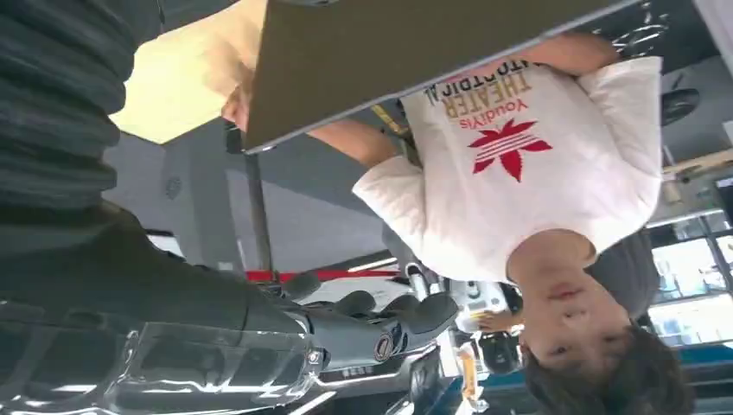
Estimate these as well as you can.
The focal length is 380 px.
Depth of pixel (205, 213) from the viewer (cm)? 150.3
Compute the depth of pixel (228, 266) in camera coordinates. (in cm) 149.7
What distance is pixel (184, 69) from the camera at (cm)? 54.7
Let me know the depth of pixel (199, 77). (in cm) 57.2
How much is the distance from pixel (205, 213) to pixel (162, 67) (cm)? 105.7
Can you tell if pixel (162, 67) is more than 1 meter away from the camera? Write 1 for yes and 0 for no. 0
